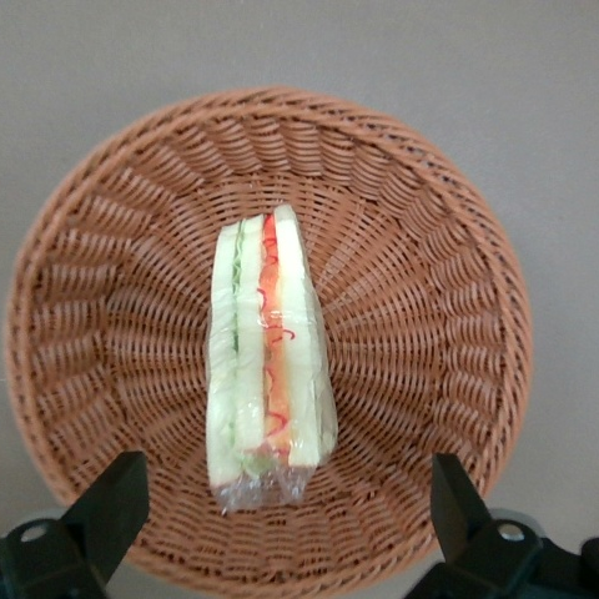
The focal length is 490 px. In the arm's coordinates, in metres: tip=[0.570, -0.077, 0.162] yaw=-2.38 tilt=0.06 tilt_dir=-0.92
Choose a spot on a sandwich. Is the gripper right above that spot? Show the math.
Sandwich: pixel (267, 362)
Where the gripper would land: (299, 421)
Offset right in the image ≈ -0.015 m
Offset up in the image ≈ 0.022 m
Image right, in the arm's axes = (cos(yaw), sin(yaw)) = (cos(-2.38), sin(-2.38)) = (-0.724, -0.690)
Image up, in the arm's axes = (-sin(yaw), cos(yaw)) = (0.690, -0.724)
Move = offset right · image right + offset up · image up = -0.015 · (-0.724, -0.690) + 0.022 · (0.690, -0.724) = (0.026, -0.006) m
Target = tip + move = (0.570, -0.077) + (0.026, -0.006) = (0.596, -0.083) m
Length of the move = √(0.026² + (-0.006)²) = 0.027 m
Lined up (within 0.02 m)? 0.027 ≥ 0.02, so no
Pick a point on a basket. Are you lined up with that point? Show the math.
Basket: pixel (426, 200)
Where the gripper would land: (299, 421)
Offset right in the image ≈ 0.068 m
Offset up in the image ≈ 0.099 m
Image right, in the arm's axes = (cos(yaw), sin(yaw)) = (cos(-2.38), sin(-2.38)) = (-0.724, -0.690)
Image up, in the arm's axes = (-sin(yaw), cos(yaw)) = (0.690, -0.724)
Move = offset right · image right + offset up · image up = 0.068 · (-0.724, -0.690) + 0.099 · (0.690, -0.724) = (0.019, -0.119) m
Target = tip + move = (0.570, -0.077) + (0.019, -0.119) = (0.589, -0.196) m
Length of the move = √(0.019² + (-0.119)²) = 0.121 m
Lined up (within 0.02 m)? 0.121 ≥ 0.02, so no
